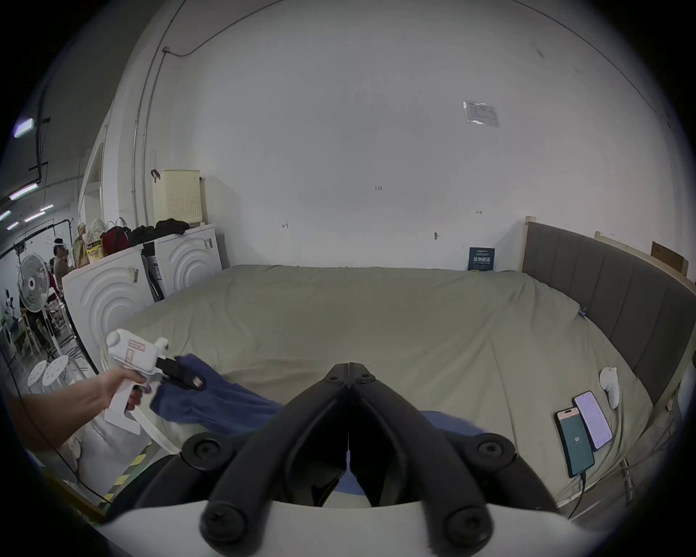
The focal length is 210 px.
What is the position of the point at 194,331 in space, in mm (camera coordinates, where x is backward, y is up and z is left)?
(-590, -191, 554)

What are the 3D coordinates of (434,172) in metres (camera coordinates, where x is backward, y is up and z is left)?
(-1.032, 0.621, -0.502)

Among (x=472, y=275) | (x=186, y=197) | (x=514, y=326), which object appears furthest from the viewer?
(x=186, y=197)

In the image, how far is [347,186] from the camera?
3.868 ft

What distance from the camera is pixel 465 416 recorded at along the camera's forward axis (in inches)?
11.70

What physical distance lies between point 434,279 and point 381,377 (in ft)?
2.242

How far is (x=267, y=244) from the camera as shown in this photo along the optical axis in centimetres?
144.3

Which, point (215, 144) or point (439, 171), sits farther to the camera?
point (215, 144)

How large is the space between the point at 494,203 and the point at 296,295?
1.241 meters

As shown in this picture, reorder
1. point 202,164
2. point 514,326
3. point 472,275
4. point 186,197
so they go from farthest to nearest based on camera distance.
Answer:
point 202,164 > point 186,197 > point 472,275 > point 514,326

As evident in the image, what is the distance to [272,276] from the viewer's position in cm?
115.6

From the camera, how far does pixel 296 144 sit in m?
1.148

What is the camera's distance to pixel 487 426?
0.261 m

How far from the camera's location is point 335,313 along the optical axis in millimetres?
710

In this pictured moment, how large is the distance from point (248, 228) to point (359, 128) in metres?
1.067

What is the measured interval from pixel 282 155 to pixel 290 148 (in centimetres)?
6.9

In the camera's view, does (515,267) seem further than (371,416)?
Yes

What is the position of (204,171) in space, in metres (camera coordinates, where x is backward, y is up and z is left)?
(-1.365, 0.943, 1.259)

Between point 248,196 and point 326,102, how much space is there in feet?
2.842

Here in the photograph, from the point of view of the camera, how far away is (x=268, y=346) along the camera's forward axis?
0.539 m

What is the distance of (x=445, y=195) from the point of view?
1.063 metres

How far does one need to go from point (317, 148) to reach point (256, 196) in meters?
0.560

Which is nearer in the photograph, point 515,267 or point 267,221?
point 515,267
